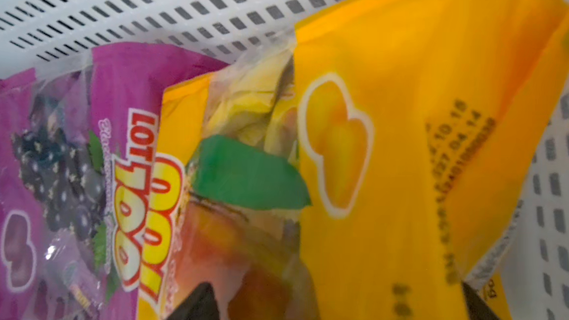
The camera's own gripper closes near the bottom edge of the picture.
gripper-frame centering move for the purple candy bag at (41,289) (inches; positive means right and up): (-5.5, -2.1)
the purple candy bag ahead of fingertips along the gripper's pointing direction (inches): 1.8
